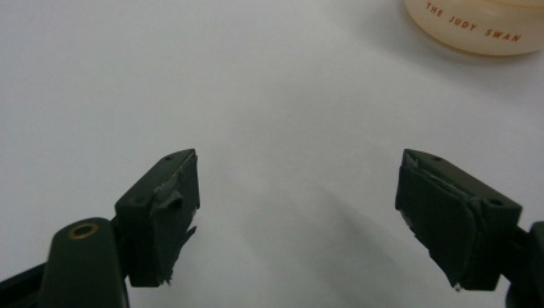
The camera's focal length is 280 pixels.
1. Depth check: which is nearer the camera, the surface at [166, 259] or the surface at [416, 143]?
The closer one is the surface at [166, 259].
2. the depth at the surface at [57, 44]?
I'd estimate 19.3 centimetres.
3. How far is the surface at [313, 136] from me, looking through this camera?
I'd estimate 15.0 centimetres.
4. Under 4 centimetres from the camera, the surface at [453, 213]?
no
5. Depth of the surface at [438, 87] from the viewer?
16.6 centimetres, roughly.
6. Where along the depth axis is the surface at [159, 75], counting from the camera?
Looks like 17.5 centimetres.
